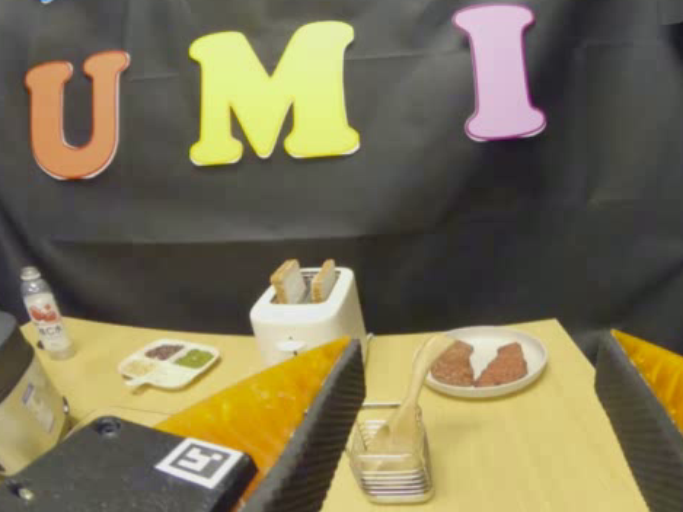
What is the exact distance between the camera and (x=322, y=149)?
918mm

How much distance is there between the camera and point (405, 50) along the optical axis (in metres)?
0.845

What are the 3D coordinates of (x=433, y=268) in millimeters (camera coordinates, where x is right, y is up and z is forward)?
(188, -31, 963)

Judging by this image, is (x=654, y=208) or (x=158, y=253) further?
(x=158, y=253)

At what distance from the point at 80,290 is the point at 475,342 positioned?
902 mm

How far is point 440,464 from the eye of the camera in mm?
488

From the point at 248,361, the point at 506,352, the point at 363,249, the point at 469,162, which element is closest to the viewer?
the point at 506,352

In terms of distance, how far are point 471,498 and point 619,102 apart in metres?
0.872

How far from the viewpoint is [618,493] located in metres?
0.362

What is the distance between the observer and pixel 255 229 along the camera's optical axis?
0.964 meters

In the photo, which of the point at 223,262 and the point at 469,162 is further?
the point at 223,262

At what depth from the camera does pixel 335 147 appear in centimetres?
91.6

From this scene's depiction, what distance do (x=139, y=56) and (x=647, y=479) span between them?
1.096 metres

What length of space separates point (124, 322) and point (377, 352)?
0.631 metres

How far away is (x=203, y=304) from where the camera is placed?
3.328ft

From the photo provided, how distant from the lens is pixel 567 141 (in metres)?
0.852

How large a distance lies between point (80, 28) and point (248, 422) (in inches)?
45.22

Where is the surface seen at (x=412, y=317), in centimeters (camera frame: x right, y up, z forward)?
(14.7, -15.3, 99.8)

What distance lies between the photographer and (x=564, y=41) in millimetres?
778

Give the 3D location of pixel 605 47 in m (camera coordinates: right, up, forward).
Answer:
(0.533, 0.482, 0.765)

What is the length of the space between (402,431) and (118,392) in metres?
0.501

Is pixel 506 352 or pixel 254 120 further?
pixel 254 120

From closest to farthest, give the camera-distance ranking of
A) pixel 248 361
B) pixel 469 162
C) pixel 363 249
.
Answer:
1. pixel 248 361
2. pixel 469 162
3. pixel 363 249
